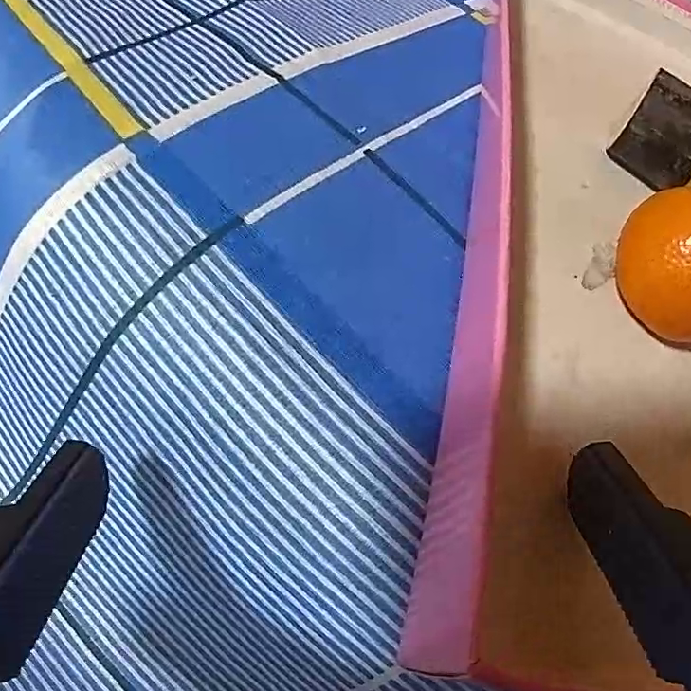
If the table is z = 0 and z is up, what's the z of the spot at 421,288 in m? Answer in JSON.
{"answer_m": 0.000}
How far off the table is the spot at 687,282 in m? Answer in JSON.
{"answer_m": 0.024}
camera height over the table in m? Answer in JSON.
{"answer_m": 0.107}
